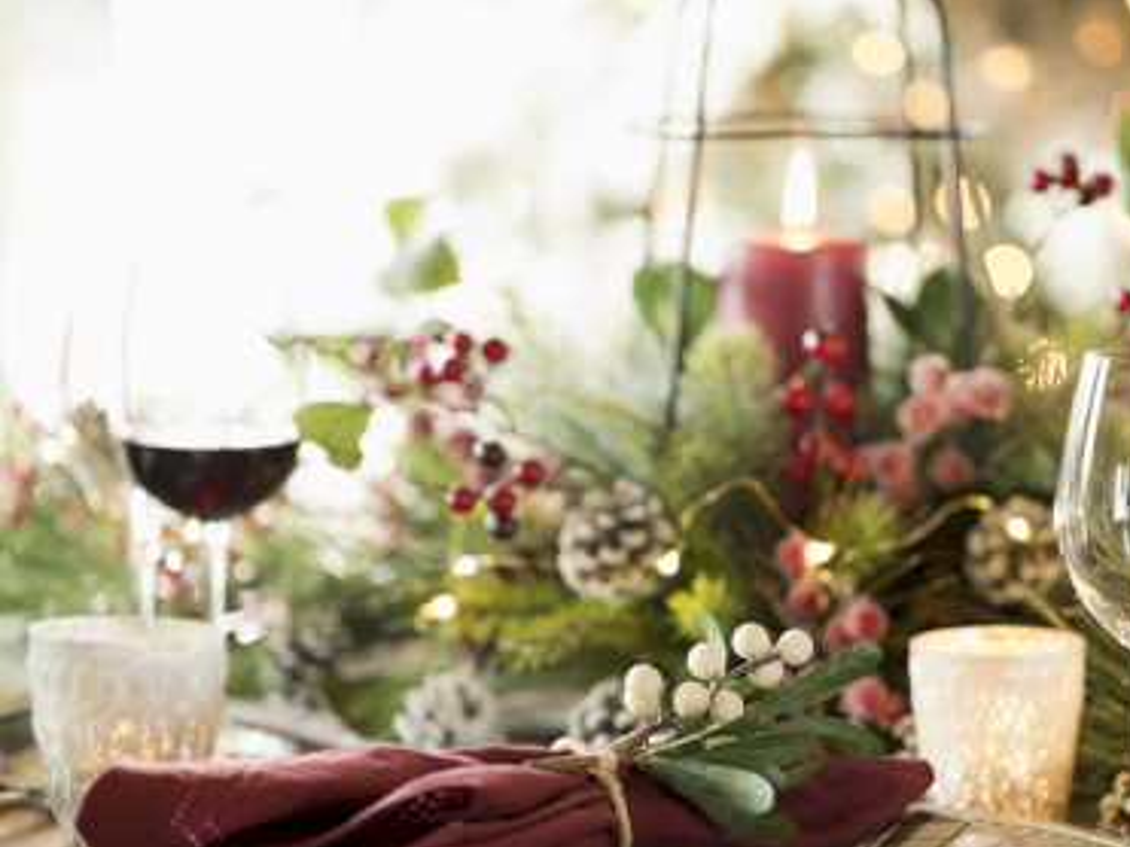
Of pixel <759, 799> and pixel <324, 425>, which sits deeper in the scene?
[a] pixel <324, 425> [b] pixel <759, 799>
a
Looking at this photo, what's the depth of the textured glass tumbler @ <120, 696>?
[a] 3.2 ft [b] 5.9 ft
b
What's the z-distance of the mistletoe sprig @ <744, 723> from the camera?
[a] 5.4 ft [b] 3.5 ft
a
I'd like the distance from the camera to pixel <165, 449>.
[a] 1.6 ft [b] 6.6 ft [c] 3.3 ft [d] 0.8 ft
b
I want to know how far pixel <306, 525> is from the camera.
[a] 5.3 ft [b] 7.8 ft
b
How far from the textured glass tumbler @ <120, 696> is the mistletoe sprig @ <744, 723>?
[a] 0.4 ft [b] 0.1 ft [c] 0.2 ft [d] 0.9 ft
d
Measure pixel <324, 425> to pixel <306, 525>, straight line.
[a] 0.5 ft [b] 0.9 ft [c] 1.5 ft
b
